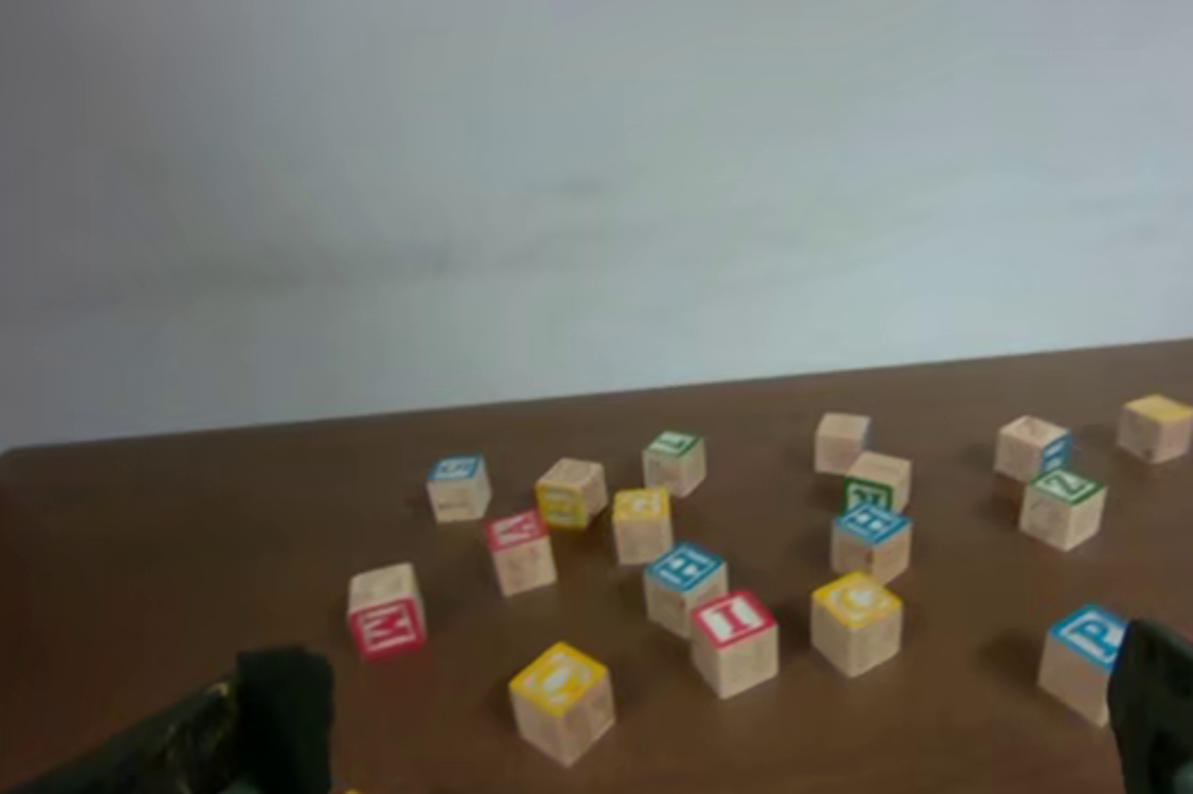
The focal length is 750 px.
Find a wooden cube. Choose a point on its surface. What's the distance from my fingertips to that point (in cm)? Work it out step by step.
Where the fingertips would meet: pixel (689, 683), depth ≈ 9.5 cm
Wooden cube: pixel (561, 688), depth ≈ 30.6 cm
Forward = object depth - fingertip depth = 30.6 - 9.5 = 21.1 cm
Right of the fingertips ≈ -5.4 cm
Down from the fingertips ≈ 7.7 cm
Total distance = sqrt(forward^2 + right^2 + down^2) = sqrt(21.1^2 + (-5.4)^2 + 7.7^2) = 23.1 cm
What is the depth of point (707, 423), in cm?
58.3
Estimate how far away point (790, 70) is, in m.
0.546
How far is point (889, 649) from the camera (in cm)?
34.7
